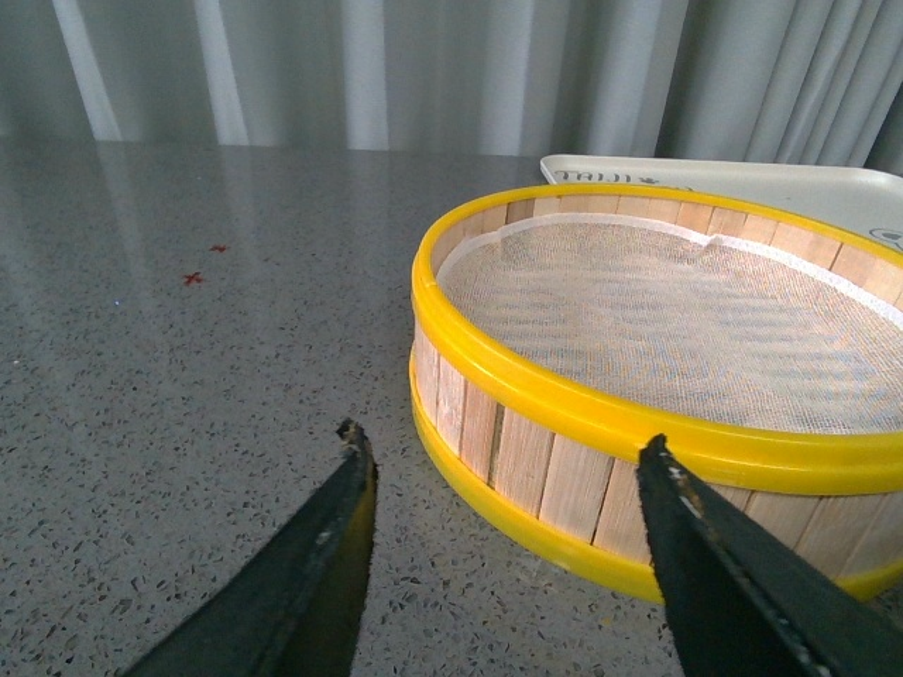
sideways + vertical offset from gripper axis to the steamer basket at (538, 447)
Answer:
You'd move 0.017 meters right and 0.041 meters down.
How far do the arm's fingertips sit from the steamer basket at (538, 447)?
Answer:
I'd put it at 0.069 meters.
